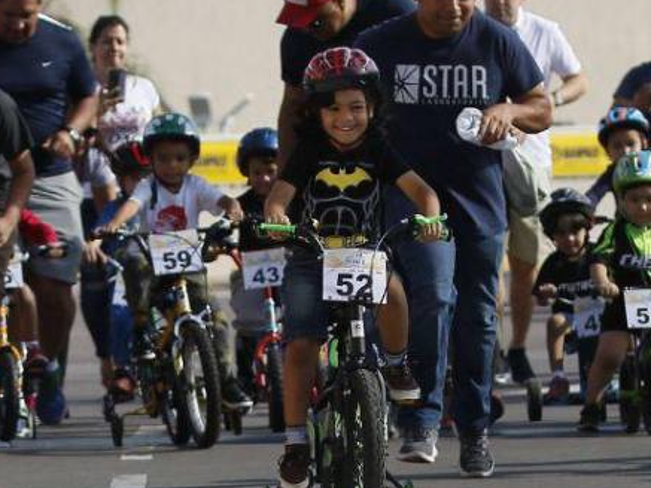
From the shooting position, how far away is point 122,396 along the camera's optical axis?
15469 millimetres

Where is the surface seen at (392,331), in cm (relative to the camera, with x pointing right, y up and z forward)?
(24, -31, 1166)

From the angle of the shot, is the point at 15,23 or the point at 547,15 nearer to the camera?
the point at 15,23

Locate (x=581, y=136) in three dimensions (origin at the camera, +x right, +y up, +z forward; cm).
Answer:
(315, 133, 3986)

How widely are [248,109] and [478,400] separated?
41310 mm

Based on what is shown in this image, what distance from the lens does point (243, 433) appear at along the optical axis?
51.5 ft

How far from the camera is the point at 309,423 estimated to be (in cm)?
1103

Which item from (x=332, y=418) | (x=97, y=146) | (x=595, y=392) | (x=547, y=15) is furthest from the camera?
(x=547, y=15)

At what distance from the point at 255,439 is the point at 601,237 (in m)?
1.89

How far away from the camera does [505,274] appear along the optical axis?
2592cm

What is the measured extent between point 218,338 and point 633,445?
6.58 ft

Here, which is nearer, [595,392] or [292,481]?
[292,481]

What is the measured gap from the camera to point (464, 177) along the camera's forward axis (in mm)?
12658

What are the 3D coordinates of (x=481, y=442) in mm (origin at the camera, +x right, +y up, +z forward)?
(622, -791, 12857)

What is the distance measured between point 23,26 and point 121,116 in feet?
8.39

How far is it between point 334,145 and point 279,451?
10.9 feet

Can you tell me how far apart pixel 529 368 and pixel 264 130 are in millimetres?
2108

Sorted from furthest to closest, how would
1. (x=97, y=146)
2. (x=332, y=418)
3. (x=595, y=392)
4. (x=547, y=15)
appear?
(x=547, y=15), (x=97, y=146), (x=595, y=392), (x=332, y=418)

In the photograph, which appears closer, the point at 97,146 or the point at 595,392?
the point at 595,392

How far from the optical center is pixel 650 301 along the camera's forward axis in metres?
14.6

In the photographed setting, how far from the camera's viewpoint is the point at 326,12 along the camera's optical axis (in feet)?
42.1

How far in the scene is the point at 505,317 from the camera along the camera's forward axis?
880 inches

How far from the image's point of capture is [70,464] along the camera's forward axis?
14008mm
